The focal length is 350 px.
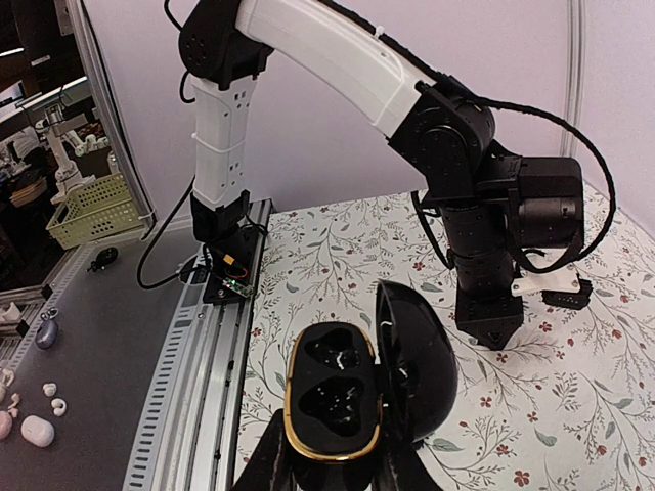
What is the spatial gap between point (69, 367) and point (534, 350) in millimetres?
662

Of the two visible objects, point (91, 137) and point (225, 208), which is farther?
point (91, 137)

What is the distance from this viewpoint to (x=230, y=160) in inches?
16.61

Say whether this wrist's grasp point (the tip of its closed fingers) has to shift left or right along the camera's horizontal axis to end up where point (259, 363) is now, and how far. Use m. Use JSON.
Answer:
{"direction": "left", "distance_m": 0.086}

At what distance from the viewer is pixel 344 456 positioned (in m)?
0.064

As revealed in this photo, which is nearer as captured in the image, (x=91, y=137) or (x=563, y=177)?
(x=563, y=177)

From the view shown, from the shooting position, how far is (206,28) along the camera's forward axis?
272 mm

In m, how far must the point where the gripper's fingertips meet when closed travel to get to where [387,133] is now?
0.212

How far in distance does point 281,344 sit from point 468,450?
25.6cm

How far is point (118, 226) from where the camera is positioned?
2.494 feet

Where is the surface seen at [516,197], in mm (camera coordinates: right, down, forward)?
(138, -34, 230)

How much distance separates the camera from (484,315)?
0.967ft

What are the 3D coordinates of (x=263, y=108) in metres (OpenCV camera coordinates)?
(-0.129, -0.266, 0.649)

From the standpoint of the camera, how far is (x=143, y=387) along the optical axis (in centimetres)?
38.9

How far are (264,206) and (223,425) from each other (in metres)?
0.493

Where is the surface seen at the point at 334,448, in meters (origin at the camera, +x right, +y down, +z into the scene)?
(0.001, 0.044, 0.065)

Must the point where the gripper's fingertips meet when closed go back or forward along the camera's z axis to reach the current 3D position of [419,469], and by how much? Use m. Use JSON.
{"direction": "back", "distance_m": 0.032}

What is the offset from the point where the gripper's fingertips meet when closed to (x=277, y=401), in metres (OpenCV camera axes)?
(-0.058, 0.124, 0.266)

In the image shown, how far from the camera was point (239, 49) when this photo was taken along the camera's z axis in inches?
11.85

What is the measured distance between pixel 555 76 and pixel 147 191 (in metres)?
0.969

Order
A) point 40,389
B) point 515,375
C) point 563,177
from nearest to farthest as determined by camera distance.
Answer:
point 563,177 < point 515,375 < point 40,389

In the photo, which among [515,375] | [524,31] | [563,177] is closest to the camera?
[563,177]

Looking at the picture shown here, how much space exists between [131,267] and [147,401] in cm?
34.3

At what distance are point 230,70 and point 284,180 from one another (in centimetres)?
43.1

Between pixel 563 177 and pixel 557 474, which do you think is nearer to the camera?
pixel 563 177

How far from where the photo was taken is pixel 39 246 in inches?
105.32

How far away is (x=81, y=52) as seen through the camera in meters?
0.502
